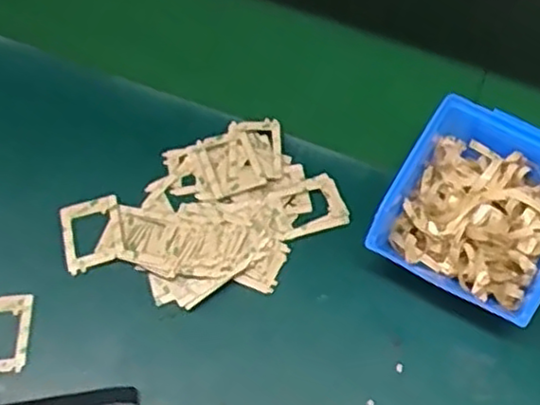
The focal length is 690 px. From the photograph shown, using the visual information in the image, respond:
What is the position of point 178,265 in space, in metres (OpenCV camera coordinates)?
(-0.062, 0.044, 0.500)

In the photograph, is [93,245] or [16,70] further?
[16,70]

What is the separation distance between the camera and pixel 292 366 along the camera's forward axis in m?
0.475

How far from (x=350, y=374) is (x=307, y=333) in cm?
4.1

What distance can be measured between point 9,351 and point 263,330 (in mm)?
170

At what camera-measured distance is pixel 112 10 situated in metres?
1.006

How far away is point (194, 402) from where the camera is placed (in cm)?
47.2

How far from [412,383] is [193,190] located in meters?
0.220

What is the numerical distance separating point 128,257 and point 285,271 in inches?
4.44

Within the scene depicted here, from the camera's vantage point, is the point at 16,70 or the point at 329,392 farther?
the point at 16,70

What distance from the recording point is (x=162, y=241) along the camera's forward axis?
1.678ft

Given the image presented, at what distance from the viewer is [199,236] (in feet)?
1.663

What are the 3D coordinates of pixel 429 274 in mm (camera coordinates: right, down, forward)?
(112, 51, 474)

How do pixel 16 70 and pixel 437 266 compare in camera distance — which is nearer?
pixel 437 266

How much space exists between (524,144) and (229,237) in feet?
0.736

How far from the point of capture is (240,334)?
487 mm

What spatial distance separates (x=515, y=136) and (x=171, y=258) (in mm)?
263

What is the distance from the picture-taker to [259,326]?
488mm

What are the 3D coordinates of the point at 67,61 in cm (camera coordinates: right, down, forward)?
(-25.0, -17.8, 92.4)

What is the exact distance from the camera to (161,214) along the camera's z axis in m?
0.526

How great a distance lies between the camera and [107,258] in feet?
1.692

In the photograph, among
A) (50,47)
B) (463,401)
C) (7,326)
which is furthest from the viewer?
(50,47)

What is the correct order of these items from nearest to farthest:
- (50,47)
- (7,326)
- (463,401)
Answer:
(463,401)
(7,326)
(50,47)
